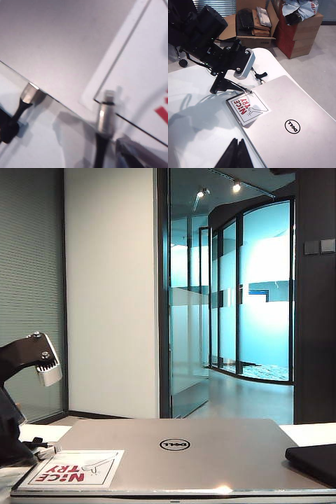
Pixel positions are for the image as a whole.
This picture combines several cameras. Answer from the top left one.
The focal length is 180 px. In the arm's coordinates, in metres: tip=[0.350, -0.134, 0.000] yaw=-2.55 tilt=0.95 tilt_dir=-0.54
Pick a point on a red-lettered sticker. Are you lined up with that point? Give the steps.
Red-lettered sticker: at (160, 72)
Where the gripper would land if lowered vertically: (85, 146)
Error right in the picture ≈ 0.055 m
Error up in the picture ≈ 0.042 m
Picture right, in the arm's axes = (cos(yaw), sin(yaw)) = (cos(-2.55), sin(-2.55)) = (-0.830, -0.558)
Picture up, in the arm's axes = (-sin(yaw), cos(yaw)) = (0.558, -0.830)
Move = error right × picture right + error up × picture up = 0.055 × (-0.830, -0.558) + 0.042 × (0.558, -0.830) = (-0.022, -0.066) m
New position = tip + move = (0.350, -0.134) + (-0.022, -0.066) = (0.328, -0.200) m
Length of the move = √((-0.022)² + (-0.066)²) = 0.070 m
Lined up (within 0.02 m)? 0.070 ≥ 0.02, so no
